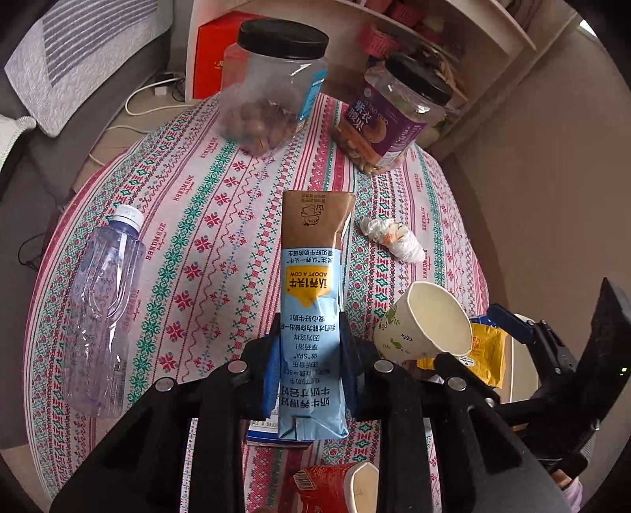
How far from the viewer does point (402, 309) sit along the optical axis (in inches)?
7.23

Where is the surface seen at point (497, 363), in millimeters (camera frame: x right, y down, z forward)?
(224, 123, 207)

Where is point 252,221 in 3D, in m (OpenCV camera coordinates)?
(-0.060, -0.041, 0.246)

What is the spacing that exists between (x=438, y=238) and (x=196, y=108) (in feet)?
1.366

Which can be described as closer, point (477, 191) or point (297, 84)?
point (297, 84)

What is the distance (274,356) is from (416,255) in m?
0.245

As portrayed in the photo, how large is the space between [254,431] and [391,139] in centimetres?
34.1

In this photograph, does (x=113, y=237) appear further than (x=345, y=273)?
No

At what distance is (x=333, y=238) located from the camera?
0.102m

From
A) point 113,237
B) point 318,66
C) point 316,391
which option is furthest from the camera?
point 318,66

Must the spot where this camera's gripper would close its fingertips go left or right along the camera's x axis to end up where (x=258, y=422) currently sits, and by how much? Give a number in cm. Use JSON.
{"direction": "left", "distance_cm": 4.2}

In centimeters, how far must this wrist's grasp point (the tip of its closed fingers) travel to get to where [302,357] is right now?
3.6

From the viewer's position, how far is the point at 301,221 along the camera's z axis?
4.14 inches

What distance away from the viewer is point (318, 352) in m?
0.095

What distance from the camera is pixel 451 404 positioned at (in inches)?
2.10

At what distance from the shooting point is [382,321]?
22.4 cm

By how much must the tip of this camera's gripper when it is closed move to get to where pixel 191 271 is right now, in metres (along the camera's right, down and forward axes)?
(-0.111, -0.025, 0.077)

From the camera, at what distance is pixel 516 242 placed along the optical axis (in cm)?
61.5

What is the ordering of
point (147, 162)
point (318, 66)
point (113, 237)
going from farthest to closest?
point (147, 162)
point (318, 66)
point (113, 237)

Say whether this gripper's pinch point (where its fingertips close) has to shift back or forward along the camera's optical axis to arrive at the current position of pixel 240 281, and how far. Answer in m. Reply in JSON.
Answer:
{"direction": "forward", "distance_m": 0.088}

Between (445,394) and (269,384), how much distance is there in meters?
0.058

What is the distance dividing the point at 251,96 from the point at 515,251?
88.6cm

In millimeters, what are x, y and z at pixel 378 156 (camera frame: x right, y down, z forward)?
(90, -140, 295)

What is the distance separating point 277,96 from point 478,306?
40.3cm

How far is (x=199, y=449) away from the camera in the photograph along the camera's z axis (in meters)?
0.041

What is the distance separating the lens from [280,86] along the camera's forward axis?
195 mm

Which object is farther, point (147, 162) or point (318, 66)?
point (147, 162)
